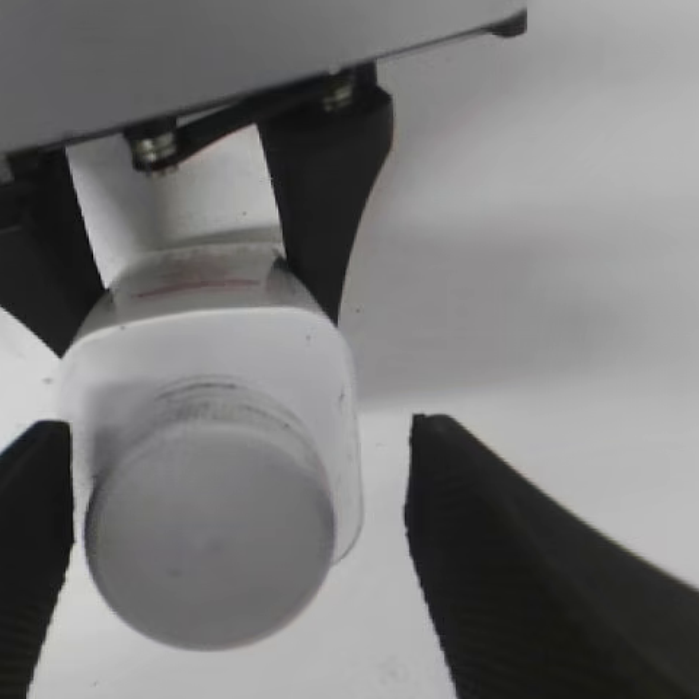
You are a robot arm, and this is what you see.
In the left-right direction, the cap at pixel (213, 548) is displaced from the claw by 5 millimeters left.
